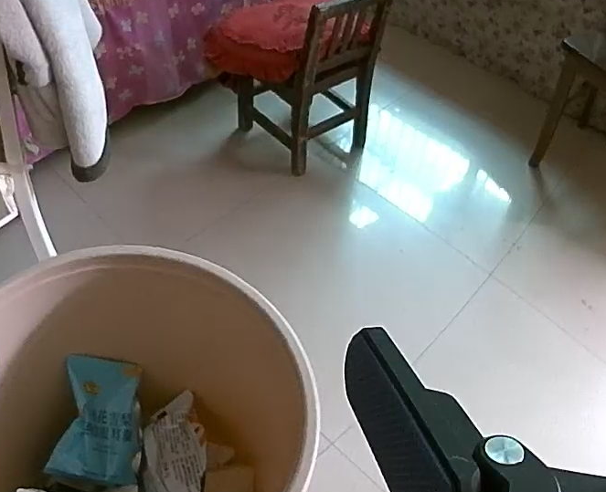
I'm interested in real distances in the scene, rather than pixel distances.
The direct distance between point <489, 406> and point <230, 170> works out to 0.92 m.
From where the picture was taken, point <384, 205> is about 1.52 m away.
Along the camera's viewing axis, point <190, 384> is 0.53 m out.
